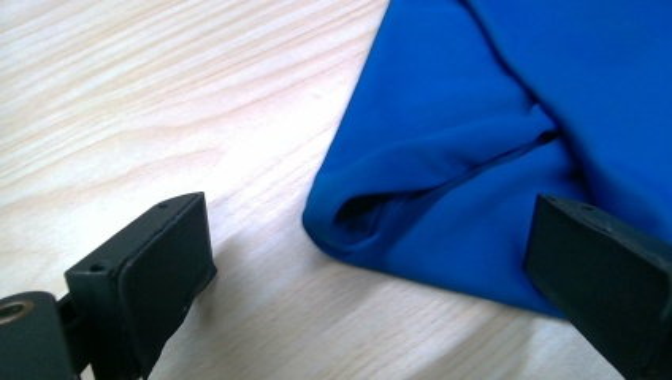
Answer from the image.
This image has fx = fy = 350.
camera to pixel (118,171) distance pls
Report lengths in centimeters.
11.6 centimeters.
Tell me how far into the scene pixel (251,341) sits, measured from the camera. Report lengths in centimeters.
9.6 centimeters.
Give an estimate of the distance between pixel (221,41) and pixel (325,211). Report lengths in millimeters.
99 millimeters.
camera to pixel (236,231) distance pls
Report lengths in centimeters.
10.9 centimeters.
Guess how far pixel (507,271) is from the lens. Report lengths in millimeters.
90 millimeters.
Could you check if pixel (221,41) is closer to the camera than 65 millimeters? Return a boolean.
False
